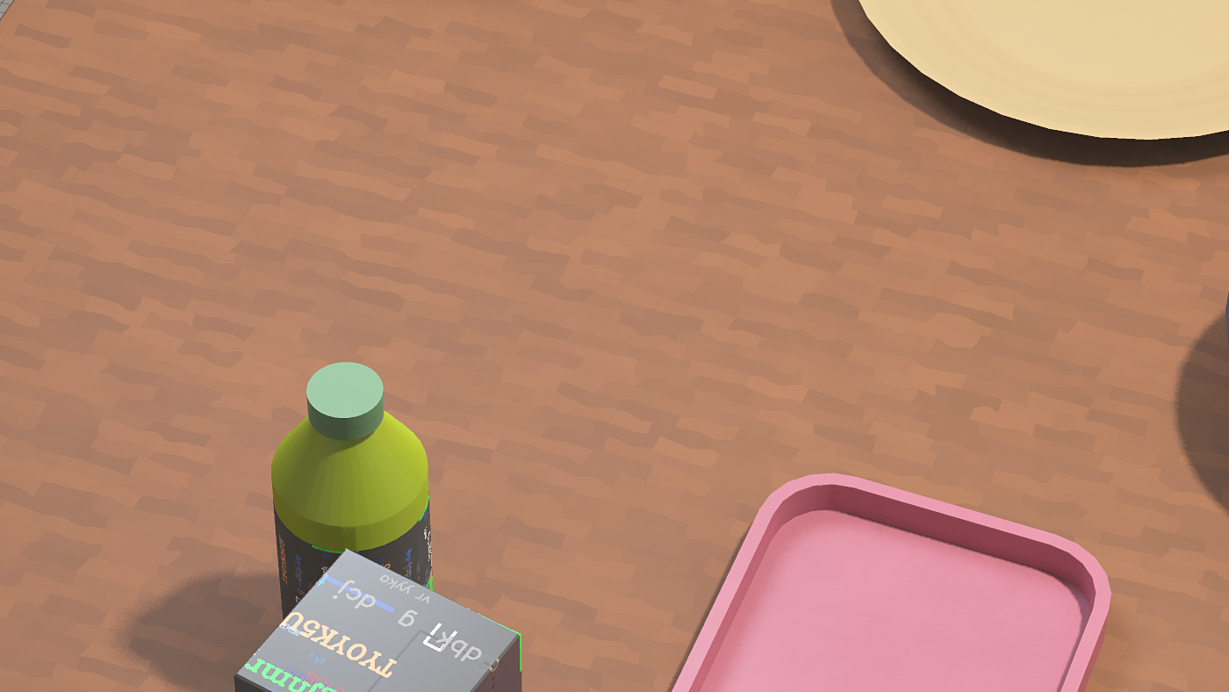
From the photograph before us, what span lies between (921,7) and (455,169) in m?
0.246

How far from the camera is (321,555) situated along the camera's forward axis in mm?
1554

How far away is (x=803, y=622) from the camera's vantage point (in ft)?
5.375

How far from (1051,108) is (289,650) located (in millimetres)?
607

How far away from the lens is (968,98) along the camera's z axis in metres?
1.834

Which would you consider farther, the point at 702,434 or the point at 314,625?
the point at 702,434

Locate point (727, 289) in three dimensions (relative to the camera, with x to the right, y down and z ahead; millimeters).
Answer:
(51, -26, 1777)

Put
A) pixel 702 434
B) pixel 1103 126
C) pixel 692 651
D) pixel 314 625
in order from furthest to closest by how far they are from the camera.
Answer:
pixel 1103 126 → pixel 702 434 → pixel 692 651 → pixel 314 625

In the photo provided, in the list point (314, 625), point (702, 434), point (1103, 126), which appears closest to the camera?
point (314, 625)

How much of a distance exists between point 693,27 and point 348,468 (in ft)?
1.455

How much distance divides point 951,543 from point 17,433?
1.347 ft

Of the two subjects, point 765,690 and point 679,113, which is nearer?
point 765,690

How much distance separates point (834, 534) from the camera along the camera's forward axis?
1.672 m

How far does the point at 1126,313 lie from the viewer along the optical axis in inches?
69.66

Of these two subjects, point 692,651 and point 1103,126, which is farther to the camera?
point 1103,126

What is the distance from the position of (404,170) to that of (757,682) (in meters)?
0.346

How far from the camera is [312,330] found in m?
1.757

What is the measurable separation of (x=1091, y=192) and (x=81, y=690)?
0.535 meters

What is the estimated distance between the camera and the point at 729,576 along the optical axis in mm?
1634

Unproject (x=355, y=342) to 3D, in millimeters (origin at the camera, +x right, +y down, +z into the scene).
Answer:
(-116, -1, 1752)

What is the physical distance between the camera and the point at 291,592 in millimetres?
1587

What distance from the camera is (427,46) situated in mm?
1890

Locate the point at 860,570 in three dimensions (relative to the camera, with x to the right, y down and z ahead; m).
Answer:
(0.105, 0.095, 1.658)
